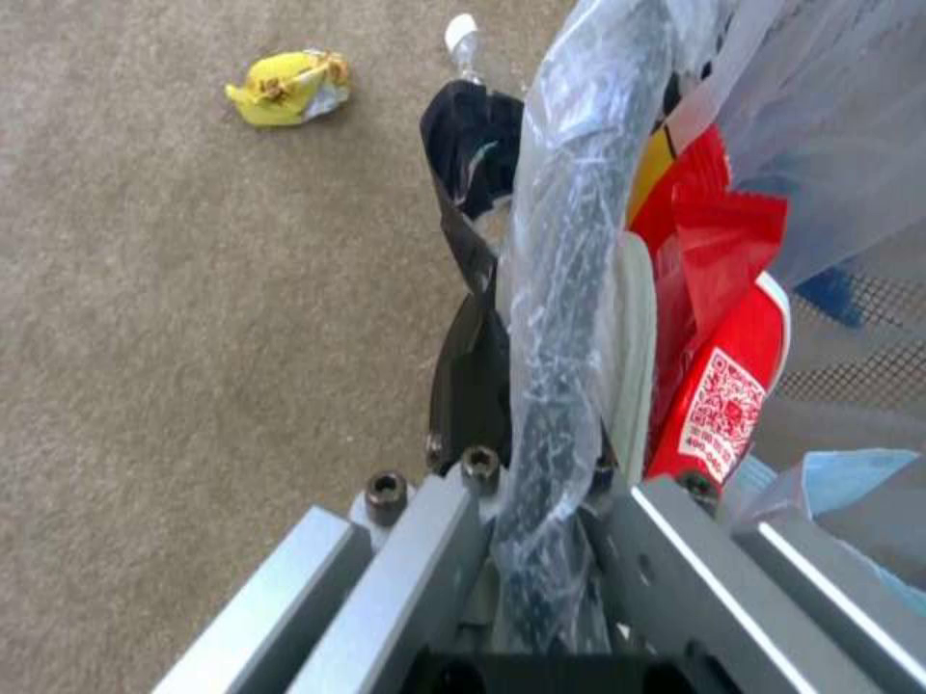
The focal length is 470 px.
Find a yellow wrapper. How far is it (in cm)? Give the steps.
Pixel: (290, 88)
Endpoints: (235, 106), (349, 69)
Apparent size = √((349 - 235)² + (106 - 69)²) = 120 px
True size ≈ 9.6 cm
Depth = focal length × true size / apparent size = 470 × 9.6 / 120 = 37.6 cm
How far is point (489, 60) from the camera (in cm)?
46.1
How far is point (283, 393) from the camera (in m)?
0.343
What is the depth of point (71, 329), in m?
0.330
